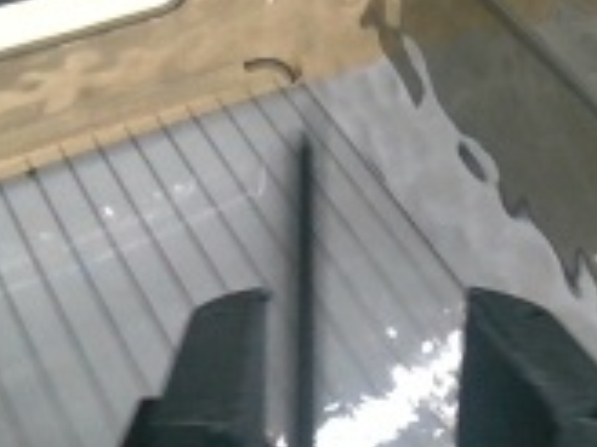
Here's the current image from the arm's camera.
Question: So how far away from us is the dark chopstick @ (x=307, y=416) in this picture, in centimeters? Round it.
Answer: Around 19cm

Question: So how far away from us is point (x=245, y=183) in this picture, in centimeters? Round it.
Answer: Around 23cm

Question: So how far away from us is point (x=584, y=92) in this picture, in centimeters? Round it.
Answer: Around 16cm

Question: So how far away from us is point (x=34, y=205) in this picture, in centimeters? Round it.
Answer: Around 22cm

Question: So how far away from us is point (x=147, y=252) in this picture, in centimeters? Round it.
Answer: Around 21cm

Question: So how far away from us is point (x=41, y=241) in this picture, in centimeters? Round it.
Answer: Around 21cm

